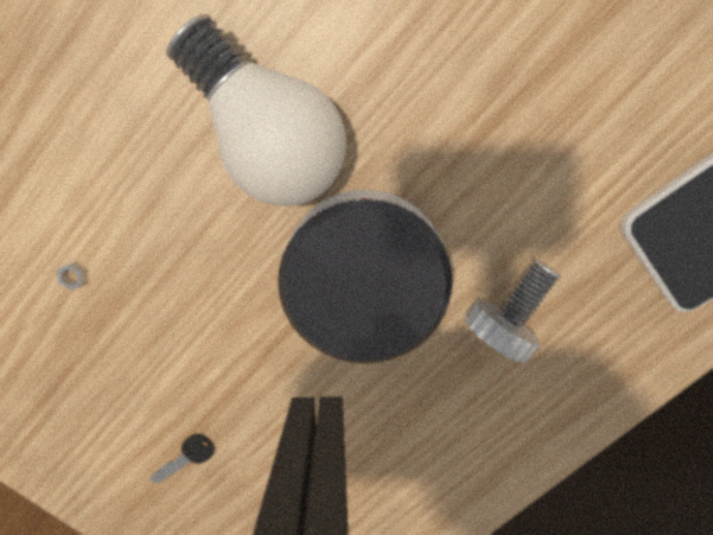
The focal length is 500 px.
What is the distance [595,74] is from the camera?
0.793 feet

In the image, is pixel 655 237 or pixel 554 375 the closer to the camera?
pixel 655 237

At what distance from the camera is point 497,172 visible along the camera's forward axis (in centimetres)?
25.7

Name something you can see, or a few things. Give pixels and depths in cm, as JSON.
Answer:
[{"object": "bolt", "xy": [514, 315], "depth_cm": 25.4}, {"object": "can", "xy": [365, 277], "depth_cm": 23.9}, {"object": "key", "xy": [187, 456], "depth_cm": 31.1}, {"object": "nut", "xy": [67, 280], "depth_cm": 27.5}, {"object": "bulb", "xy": [262, 119], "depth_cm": 19.8}]

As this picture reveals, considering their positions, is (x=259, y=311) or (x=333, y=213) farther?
(x=259, y=311)

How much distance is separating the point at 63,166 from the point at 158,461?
185 mm

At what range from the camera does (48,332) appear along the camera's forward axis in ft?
0.947

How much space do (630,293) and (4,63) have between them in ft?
1.122

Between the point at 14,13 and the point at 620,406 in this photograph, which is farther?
the point at 620,406

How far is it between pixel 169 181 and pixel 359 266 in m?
0.111

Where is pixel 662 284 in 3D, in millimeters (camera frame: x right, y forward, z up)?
(162, 267, -9)

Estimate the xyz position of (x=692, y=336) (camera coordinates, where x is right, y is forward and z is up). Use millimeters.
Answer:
(191, 285, -39)

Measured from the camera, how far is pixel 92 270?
0.907 feet

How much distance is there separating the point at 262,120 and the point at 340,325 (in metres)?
0.103

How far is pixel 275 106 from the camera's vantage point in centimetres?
19.9

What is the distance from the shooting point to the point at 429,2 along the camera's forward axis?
233mm

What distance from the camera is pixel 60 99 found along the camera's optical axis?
24.8cm

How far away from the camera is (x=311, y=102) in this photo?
205 mm
